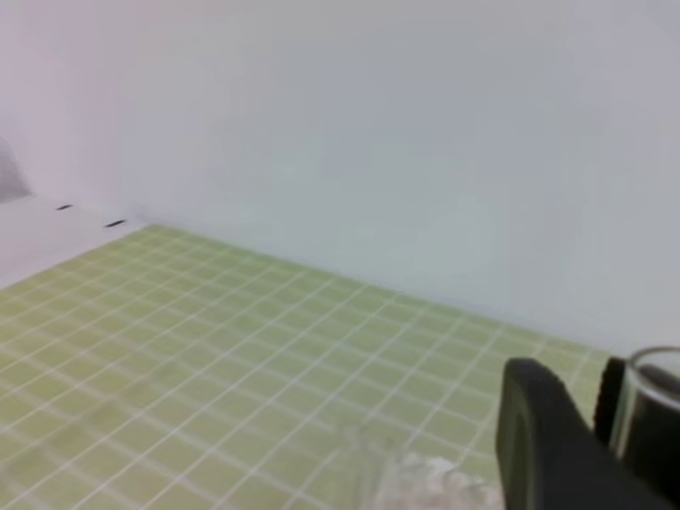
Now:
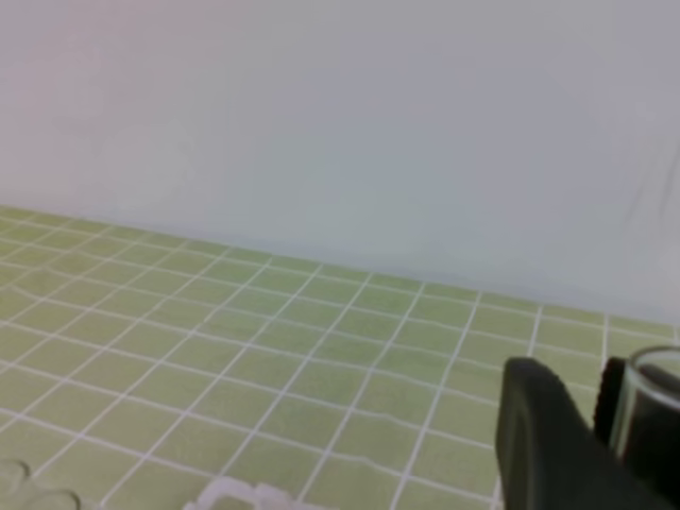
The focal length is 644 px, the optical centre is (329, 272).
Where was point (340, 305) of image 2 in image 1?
[480, 347]
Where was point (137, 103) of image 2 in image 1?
[340, 185]
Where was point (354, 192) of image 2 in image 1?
[496, 263]
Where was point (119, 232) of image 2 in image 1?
[314, 274]
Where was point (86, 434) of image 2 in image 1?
[314, 417]
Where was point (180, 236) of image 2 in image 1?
[358, 280]
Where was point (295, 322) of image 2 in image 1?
[447, 357]
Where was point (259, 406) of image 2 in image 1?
[424, 413]
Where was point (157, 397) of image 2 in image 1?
[356, 399]
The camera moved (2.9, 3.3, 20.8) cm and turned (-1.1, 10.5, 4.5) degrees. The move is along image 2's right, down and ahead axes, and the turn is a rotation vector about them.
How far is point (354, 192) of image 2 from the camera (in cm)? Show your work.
In image 1: (496, 263)
Lens distortion: small
With the camera's turn undone = (496, 263) rotated by (1.1, -10.5, -4.5) degrees = (373, 243)
Disparity in y = 243 - 192 = 51 px
Pixels from centre = 243 - 272 = -29 px
Depth = (focal length × move down - pixels from centre × move ahead) / disparity = (644 × 3.3 - (-29) × 20.8) / 51 = (2125.2 - (-603.2)) / 51 = 2728.4 / 51 = 53.5 cm
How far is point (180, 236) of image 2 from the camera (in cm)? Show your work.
In image 1: (358, 280)
Lens distortion: small
With the camera's turn undone = (358, 280) rotated by (1.1, -10.5, -4.5) degrees = (240, 270)
Disparity in x = 240 - 180 = 60 px
Pixels from centre = 240 - 329 = -89 px
Depth = (focal length × move right - pixels from centre × move ahead) / disparity = (644 × 2.9 - (-89) × 20.8) / 60 = (1867.6 - (-1851.2)) / 60 = 3718.8 / 60 = 62.0 cm
